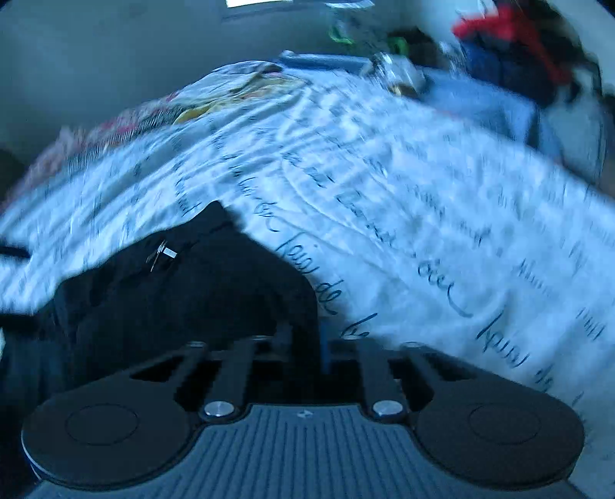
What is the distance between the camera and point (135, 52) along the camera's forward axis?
1265 millimetres

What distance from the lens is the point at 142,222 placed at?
267 mm

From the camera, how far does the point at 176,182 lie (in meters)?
0.316

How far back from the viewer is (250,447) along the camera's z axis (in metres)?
0.044

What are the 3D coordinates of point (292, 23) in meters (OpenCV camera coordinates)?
(-0.087, -1.700, 1.555)

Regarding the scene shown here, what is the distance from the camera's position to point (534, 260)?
16.7 centimetres

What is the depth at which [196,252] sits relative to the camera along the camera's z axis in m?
0.185

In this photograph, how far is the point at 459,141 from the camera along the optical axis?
0.310 m

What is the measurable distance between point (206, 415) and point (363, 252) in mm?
162

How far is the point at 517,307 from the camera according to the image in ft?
0.475

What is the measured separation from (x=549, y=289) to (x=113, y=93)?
2.178 meters

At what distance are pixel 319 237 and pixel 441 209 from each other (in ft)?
0.351

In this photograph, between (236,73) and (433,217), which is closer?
(433,217)

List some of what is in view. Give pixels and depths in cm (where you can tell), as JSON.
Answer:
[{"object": "pants", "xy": [184, 291], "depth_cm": 16.0}, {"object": "clasp", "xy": [163, 250]}]

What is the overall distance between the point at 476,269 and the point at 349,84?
514mm

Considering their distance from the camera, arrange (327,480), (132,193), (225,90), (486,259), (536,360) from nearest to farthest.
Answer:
(327,480), (536,360), (486,259), (132,193), (225,90)

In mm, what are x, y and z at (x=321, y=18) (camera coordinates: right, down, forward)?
(126, -1804, 1585)

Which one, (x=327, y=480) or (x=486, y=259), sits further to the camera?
(x=486, y=259)
